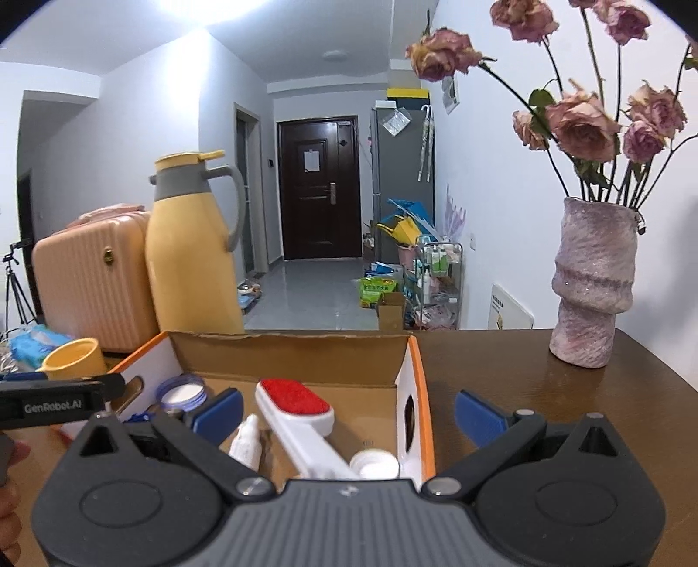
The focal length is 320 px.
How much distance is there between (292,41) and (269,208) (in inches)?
90.21

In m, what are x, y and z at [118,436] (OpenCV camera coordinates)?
(-0.059, 0.031, 0.063)

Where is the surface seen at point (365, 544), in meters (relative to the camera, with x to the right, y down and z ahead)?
(0.002, 0.036, 0.042)

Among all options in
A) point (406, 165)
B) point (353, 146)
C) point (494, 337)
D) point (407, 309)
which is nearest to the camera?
point (494, 337)

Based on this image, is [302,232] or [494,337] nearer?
[494,337]

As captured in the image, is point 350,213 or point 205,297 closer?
point 205,297

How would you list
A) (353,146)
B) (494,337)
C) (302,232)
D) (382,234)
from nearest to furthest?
(494,337)
(382,234)
(353,146)
(302,232)

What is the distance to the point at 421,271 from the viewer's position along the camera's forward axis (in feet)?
7.000

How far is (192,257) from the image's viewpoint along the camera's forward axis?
0.411m

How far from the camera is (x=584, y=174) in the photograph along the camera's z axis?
0.305m

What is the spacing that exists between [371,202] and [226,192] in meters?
2.140

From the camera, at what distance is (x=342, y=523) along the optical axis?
1.83 inches

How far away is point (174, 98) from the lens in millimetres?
2088

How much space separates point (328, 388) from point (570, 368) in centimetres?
35.7

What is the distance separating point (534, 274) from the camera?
0.998 metres

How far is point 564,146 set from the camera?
9.11 inches

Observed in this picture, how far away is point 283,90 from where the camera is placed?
3.711 metres

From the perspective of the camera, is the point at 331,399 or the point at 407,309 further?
the point at 407,309

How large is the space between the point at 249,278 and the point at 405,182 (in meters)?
2.320

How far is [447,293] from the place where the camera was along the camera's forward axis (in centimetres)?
201.6

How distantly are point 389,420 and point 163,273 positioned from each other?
1.197 feet

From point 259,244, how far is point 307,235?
0.898m

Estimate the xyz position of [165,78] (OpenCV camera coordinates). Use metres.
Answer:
(-1.694, -2.170, 2.008)
